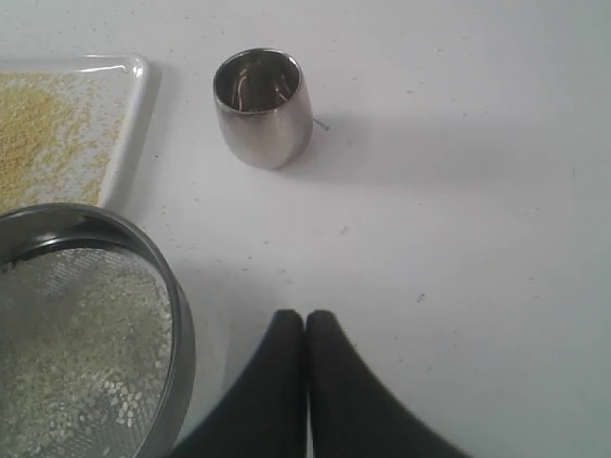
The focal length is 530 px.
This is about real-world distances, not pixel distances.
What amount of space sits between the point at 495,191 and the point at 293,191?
0.160m

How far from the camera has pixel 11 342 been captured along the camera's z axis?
325 millimetres

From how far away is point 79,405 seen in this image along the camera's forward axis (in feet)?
1.015

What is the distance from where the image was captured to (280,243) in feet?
1.345

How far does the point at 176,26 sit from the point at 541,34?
362 mm

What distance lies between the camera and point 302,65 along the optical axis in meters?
0.509

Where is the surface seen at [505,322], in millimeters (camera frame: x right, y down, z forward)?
(135, 63, 369)

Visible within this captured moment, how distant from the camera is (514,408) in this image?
341 mm

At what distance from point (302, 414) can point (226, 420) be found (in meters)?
0.015

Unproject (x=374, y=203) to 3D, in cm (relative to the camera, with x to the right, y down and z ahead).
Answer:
(5.5, -2.1, 42.4)

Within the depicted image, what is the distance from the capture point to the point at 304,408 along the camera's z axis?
3.67 inches

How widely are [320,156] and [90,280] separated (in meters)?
0.209

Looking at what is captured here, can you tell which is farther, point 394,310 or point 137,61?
point 137,61

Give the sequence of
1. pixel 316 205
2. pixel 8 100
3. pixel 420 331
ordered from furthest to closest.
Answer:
1. pixel 8 100
2. pixel 316 205
3. pixel 420 331

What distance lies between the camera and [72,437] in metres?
0.302

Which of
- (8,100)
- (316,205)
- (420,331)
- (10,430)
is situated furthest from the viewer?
(8,100)

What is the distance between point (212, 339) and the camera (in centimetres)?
37.4

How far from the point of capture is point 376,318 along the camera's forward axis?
37.5 centimetres

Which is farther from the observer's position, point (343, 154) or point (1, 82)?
point (1, 82)

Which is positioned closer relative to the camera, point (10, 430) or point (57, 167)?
point (10, 430)

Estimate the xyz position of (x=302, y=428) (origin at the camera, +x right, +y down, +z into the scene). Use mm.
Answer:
(0, 29, 80)

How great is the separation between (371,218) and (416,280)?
6.1cm

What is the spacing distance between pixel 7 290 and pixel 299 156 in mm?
238
